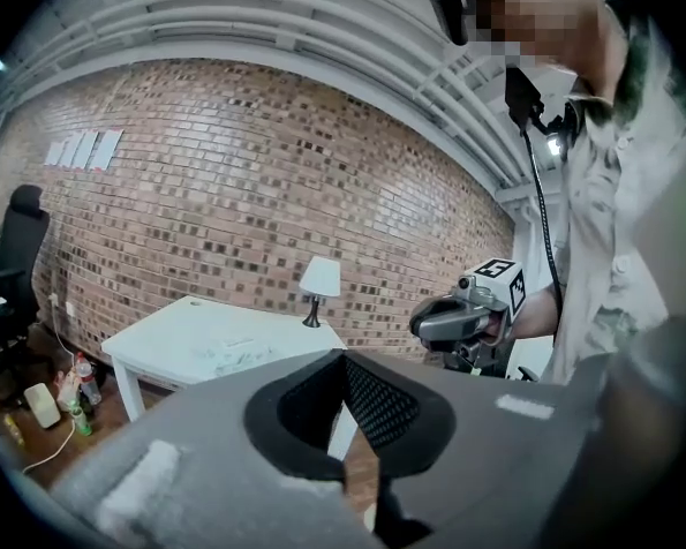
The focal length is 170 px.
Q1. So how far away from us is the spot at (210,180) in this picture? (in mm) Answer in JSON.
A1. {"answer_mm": 710}

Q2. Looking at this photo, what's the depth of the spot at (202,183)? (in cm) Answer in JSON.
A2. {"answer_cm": 69.6}

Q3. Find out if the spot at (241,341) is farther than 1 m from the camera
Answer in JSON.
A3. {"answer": false}

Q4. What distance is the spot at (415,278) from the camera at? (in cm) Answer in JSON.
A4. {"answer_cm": 126.4}

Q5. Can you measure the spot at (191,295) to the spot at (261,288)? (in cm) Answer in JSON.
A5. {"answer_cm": 38.8}

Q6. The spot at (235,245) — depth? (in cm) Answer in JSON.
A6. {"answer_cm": 80.9}

